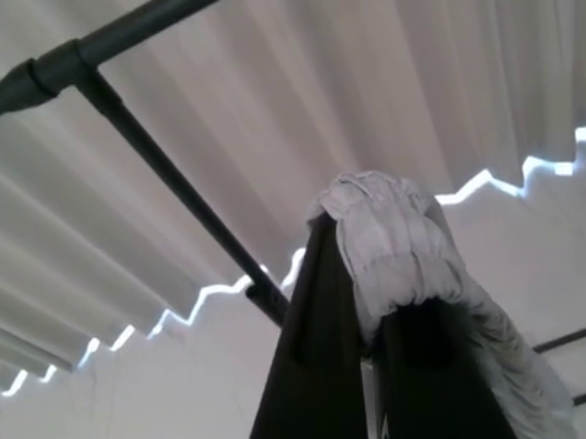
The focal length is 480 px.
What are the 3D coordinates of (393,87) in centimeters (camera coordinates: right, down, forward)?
(25.6, -33.4, 119.6)

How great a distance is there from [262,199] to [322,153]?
0.768ft

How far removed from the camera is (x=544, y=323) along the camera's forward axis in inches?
45.77

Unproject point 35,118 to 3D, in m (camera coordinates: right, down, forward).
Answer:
(-0.580, -0.228, 1.090)

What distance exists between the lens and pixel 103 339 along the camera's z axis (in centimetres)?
171.7

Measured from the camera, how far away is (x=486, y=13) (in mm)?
1069

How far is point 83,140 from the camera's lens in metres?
1.151

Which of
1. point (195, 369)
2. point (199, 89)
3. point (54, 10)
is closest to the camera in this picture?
point (54, 10)

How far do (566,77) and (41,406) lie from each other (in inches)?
78.34

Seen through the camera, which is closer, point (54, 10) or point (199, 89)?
point (54, 10)

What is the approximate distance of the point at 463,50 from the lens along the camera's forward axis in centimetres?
113.8

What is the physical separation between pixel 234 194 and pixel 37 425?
1130mm

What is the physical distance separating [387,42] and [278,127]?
1.101 feet

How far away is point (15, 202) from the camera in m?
1.247

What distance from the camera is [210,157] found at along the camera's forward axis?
125.9cm

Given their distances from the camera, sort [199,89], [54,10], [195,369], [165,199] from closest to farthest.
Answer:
1. [54,10]
2. [199,89]
3. [165,199]
4. [195,369]

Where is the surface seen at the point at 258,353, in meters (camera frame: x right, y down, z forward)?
(-0.107, 0.421, 1.469)

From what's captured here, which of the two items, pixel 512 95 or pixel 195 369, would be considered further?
pixel 195 369

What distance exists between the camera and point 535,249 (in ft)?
4.236

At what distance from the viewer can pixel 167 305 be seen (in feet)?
5.282

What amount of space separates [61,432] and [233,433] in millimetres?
676

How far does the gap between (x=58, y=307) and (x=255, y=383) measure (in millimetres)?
703
